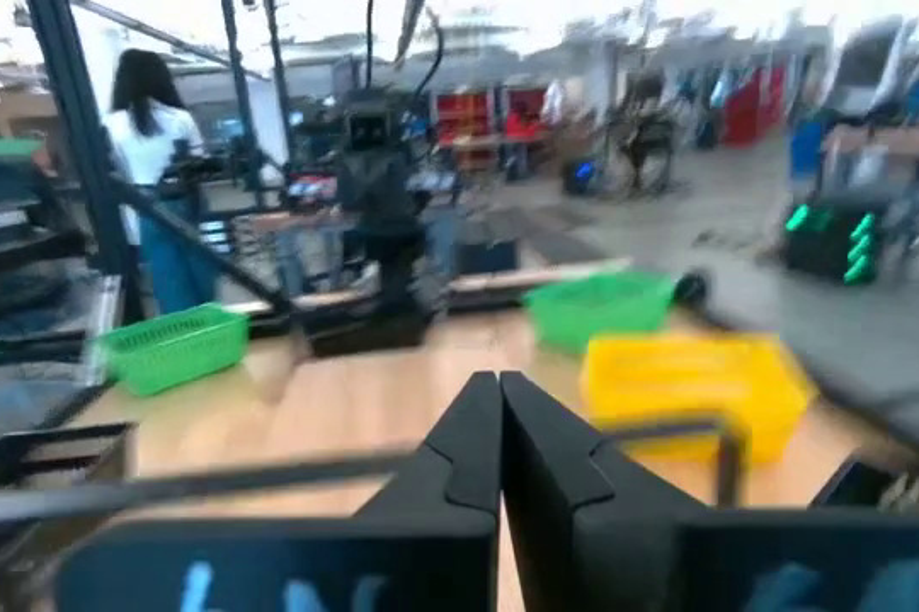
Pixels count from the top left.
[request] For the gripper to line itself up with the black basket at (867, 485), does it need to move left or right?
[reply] Right
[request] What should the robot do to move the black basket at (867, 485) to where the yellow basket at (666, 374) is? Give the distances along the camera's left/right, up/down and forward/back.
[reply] Left by 46 millimetres, up by 39 millimetres, forward by 182 millimetres
